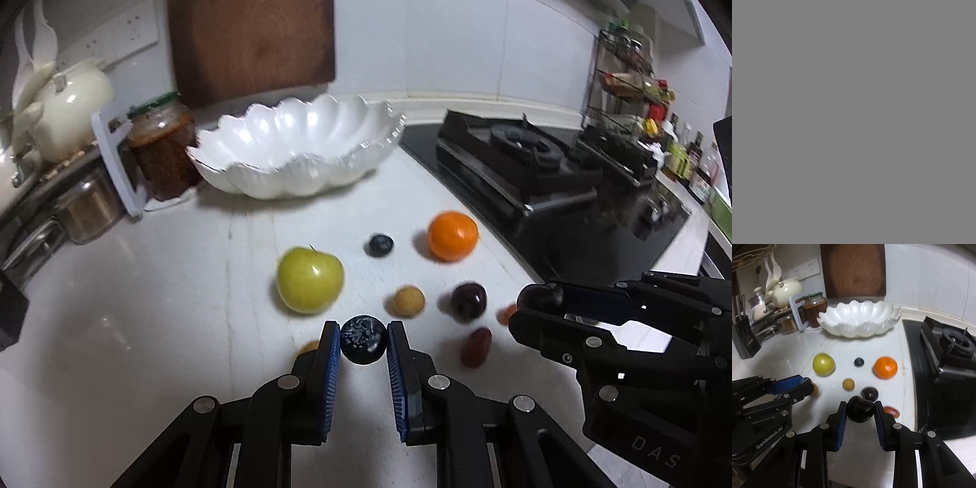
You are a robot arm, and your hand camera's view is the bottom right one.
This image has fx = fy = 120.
Depth order question: does the spot at [938, 305] come after the dark cherry seen at [859, 409] going away from the camera? Yes or no? Yes.
does the spot at [807, 285] sit closer to the lens than the spot at [860, 360] does
Yes or no? No.
Which is closer to where the photo was taken from, the spot at [832, 392] or the spot at [809, 386]? The spot at [809, 386].
In three-dimensional space, how far apart are the spot at [917, 329] and the dark cherry seen at [859, 409]? I need it in mm. About 374 millimeters.
Estimate the camera's range to the spot at [917, 329]. I need it in mm. About 353 millimeters.
